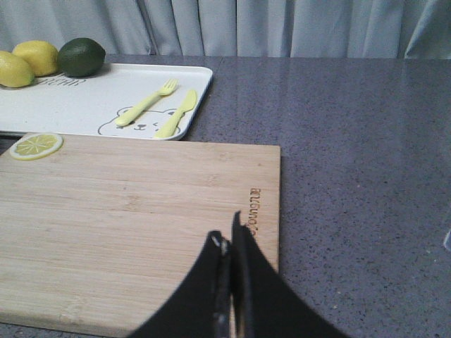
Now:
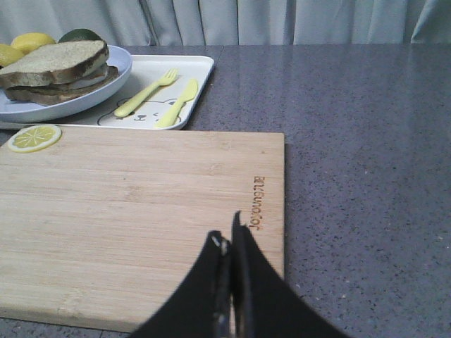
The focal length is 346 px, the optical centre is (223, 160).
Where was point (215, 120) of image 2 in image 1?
[214, 131]
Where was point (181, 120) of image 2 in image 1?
[180, 131]
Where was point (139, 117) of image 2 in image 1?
[139, 126]
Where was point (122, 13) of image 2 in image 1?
[123, 23]
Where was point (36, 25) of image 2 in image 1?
[37, 32]
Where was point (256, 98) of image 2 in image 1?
[253, 110]
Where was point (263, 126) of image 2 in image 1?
[259, 138]
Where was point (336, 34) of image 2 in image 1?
[332, 48]
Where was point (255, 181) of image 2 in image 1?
[251, 193]
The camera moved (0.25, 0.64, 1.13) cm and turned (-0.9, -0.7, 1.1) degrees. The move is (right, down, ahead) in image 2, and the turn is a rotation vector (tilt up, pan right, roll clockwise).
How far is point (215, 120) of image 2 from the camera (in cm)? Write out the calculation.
Same point in image 1: (214, 131)
Lens distortion: small
With the camera's turn undone = (214, 131) rotated by (0.9, 0.7, -1.1) degrees = (218, 126)
Shift in y = 126 − 120 = 6 px, too small to triangulate
Depth ≈ 47.0 cm
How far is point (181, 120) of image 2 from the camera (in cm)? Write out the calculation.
Same point in image 1: (180, 131)
Lens distortion: small
With the camera's turn undone = (180, 131) rotated by (0.9, 0.7, -1.1) degrees = (184, 126)
Shift in y = 126 − 120 = 6 px, too small to triangulate
Depth ≈ 44.4 cm
